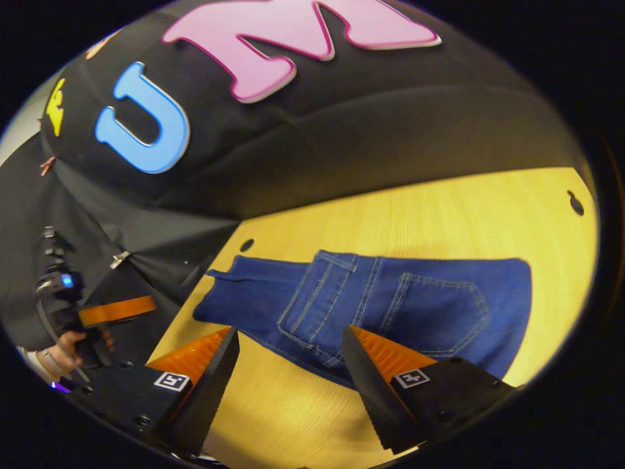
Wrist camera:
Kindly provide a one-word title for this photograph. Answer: Denim
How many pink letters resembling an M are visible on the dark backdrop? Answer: One letter
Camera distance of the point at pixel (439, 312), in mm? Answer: ~202 millimetres.
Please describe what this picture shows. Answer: A gripper with two black and orange fingers is positioned before folded blue denim on a light wooden surface, with colourful letters on a black backdrop behind it.
